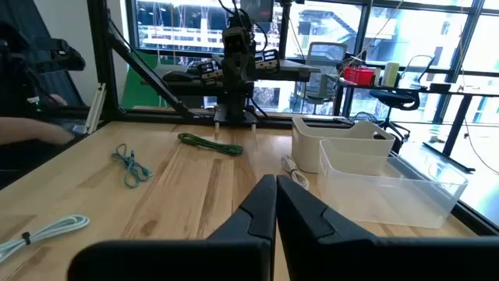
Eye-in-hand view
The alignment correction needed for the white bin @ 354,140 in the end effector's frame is 180 mm right and 115 mm down.
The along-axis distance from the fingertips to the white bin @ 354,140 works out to 358 mm.
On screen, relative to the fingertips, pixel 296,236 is lower.
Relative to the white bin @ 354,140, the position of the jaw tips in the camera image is lower.
